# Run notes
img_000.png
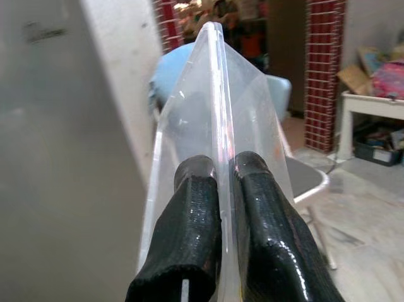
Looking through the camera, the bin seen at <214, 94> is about 4 inches away.
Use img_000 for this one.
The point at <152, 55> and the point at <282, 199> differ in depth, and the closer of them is the point at <282, 199>.
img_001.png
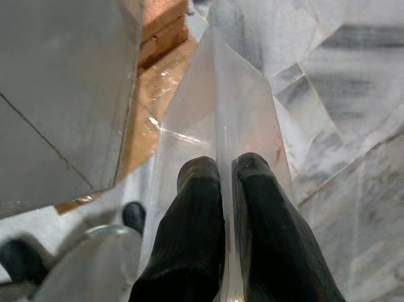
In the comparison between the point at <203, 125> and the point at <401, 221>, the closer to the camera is the point at <203, 125>.
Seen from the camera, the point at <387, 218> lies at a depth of 31 inches.
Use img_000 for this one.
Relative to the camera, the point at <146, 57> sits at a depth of 34 inches.
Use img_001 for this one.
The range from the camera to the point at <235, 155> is 4 inches.
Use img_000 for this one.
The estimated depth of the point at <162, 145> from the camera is 8 inches.
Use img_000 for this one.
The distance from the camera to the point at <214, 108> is 4 inches.
